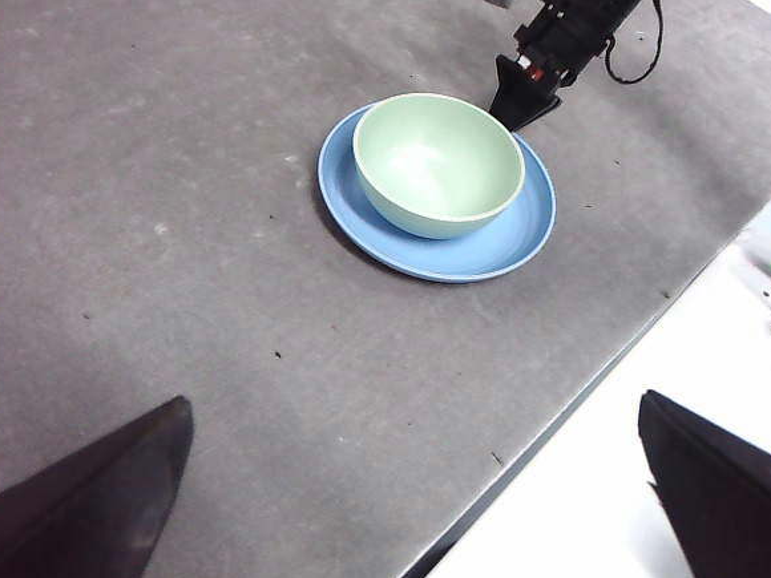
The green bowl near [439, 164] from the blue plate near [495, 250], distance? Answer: approximately 10.4 centimetres
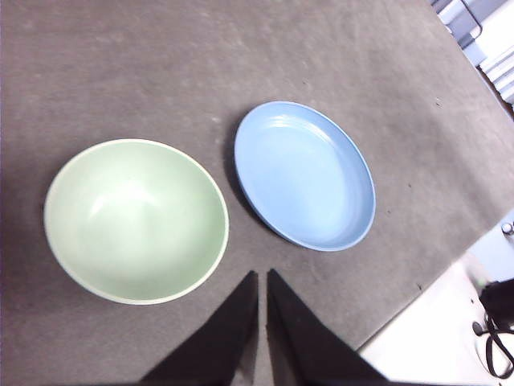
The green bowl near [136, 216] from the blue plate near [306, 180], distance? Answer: approximately 20.9 centimetres
